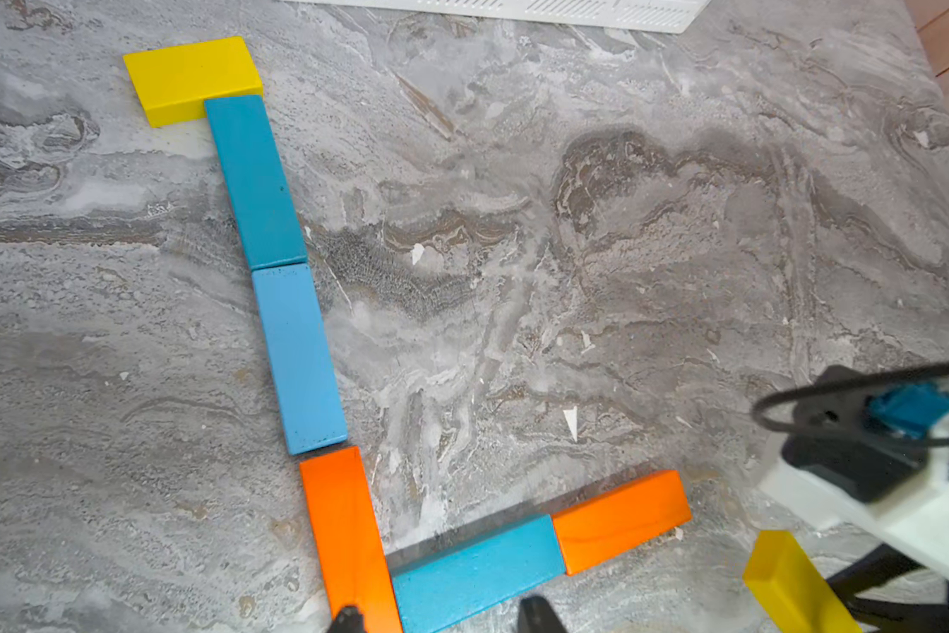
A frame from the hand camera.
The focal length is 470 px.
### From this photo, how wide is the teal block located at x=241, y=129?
Around 2.7 cm.

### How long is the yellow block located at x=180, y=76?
Around 5.8 cm.

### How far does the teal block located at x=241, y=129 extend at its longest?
Around 8.9 cm.

